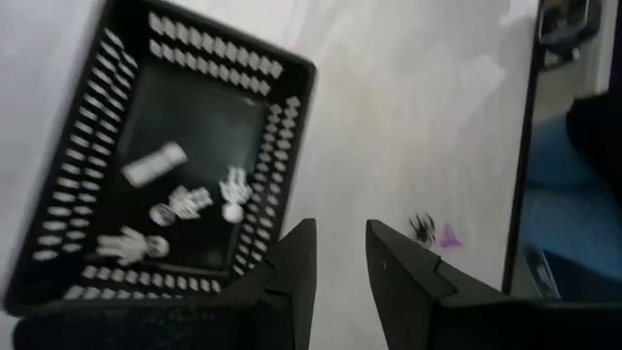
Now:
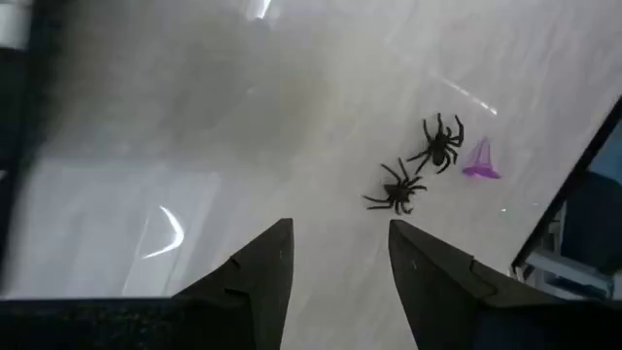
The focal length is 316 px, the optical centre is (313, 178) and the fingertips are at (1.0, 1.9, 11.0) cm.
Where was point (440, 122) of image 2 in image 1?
[419, 219]
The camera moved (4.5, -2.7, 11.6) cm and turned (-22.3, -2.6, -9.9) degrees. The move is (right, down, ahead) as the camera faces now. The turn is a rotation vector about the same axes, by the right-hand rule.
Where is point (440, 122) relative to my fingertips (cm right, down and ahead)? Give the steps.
In image 1: (419, 219)
Lens distortion: small
With the camera's turn undone = (419, 219) rotated by (22.3, 2.6, 9.9) degrees = (439, 114)
Disparity in y = 114 - 122 = -8 px, too small to triangulate
Depth by eye ~ 15.8 cm
Right of the camera = (x - centre x) * depth / focal length = (440 - 313) * 15.8 / 316 = 6.4 cm
Down from the camera = (y - centre y) * depth / focal length = (122 - 178) * 15.8 / 316 = -2.8 cm
From the fingertips = (right, down, depth) - fingertips = (6.4, -2.8, 15.8) - (1.0, 1.9, 11.0) = (5.4, -4.7, 4.8) cm
Between the fingers? no
